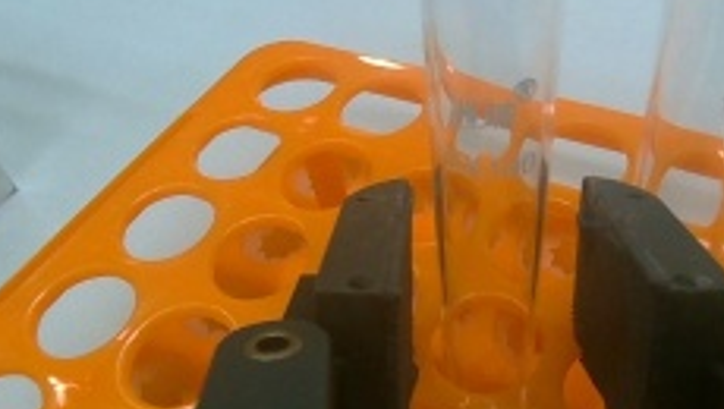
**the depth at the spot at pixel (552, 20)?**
Around 6.9 cm

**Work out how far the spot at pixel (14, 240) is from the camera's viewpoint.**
Around 21.5 cm

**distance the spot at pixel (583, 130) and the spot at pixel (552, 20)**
Around 7.2 cm

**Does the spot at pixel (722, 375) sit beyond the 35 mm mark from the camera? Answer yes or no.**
Yes

